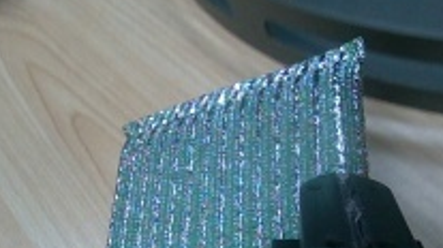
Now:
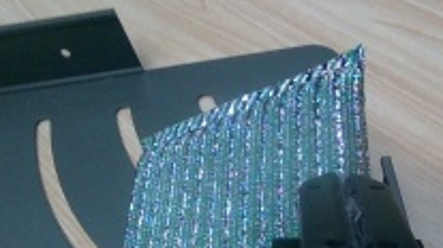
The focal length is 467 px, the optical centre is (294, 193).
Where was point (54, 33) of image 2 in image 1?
out of view
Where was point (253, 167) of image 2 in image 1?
moved
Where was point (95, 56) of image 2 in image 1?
out of view
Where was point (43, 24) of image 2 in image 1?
out of view
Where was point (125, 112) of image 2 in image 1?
out of view
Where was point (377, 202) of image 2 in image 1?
on the gripper
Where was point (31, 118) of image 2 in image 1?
out of view
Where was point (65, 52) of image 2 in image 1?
out of view
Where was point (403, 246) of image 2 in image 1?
on the gripper
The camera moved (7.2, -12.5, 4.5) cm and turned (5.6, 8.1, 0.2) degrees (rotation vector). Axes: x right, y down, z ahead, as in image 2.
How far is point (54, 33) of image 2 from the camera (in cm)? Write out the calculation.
Same point in image 1: out of view, so can't triangulate
Depth by eye ≈ 21.6 cm
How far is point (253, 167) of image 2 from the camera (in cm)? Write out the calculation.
Same point in image 1: it moved, so can't triangulate
Depth by eye ≈ 15.6 cm
